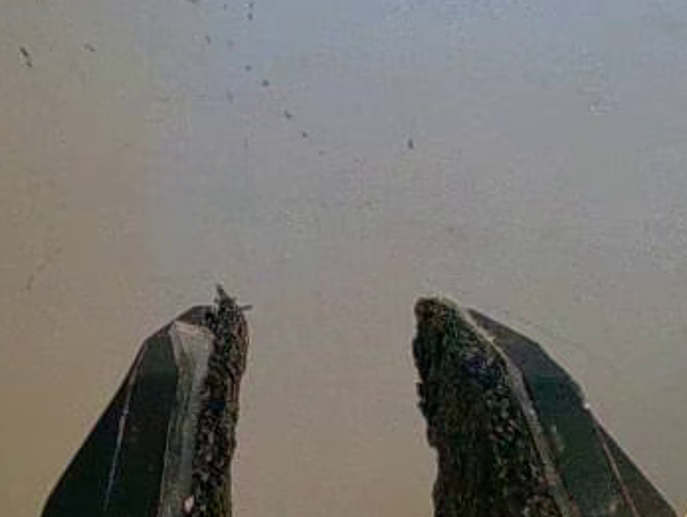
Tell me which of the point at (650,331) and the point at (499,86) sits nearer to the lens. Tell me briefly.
The closer one is the point at (499,86).
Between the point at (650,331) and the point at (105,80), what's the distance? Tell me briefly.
They're about 8.2 in apart.
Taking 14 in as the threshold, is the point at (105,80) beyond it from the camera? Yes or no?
No
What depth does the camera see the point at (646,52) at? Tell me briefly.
Around 9.6 in.
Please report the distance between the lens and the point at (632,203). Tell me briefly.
I'd say 10.7 in.
